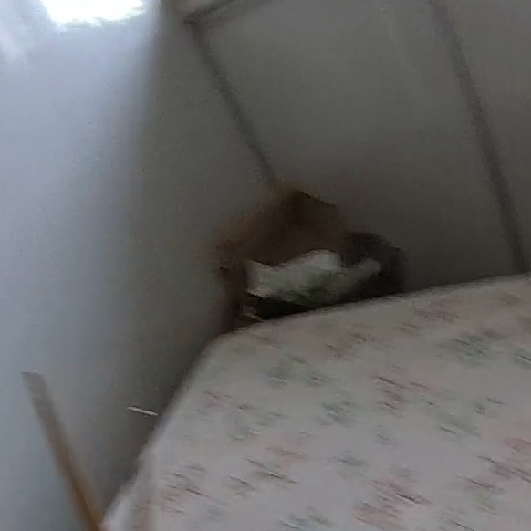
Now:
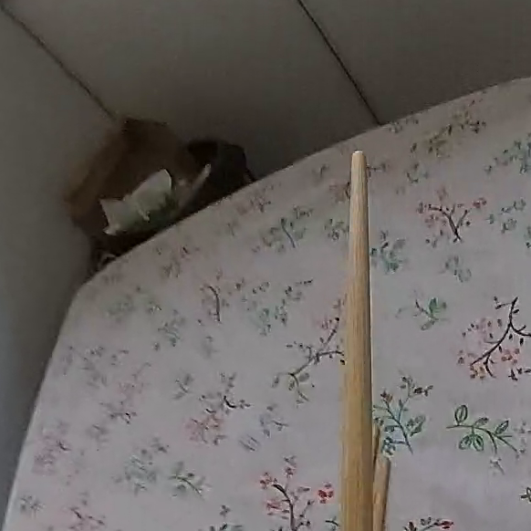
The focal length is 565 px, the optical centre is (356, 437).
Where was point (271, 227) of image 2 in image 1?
[457, 340]
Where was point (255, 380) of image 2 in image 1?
[438, 481]
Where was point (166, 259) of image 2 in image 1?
[333, 339]
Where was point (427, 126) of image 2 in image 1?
out of view
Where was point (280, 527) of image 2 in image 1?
out of view
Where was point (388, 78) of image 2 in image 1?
out of view
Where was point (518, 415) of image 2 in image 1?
out of view
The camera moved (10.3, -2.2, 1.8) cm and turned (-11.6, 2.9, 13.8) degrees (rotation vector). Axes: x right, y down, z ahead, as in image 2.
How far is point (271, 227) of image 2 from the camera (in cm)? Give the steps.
Same point in image 1: (457, 340)
Lens distortion: too large to triangulate
Estimated depth ≈ 45.1 cm
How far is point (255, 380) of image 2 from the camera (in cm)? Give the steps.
Same point in image 1: (438, 481)
Lens distortion: small
Without the rotation = (438, 481) rotated by (11.6, -2.9, -13.8) degrees = (404, 350)
Shift in x = 404 − 255 = 149 px
Pixels from centre = 404 − 356 = 48 px
Depth = (focal length × move right − pixels from centre × move ahead) / shift = (565 × 10.3 − 48 × 1.8) / 149 = (5819.5 − 86.4) / 149 = 5733.1 / 149 = 38.5 cm
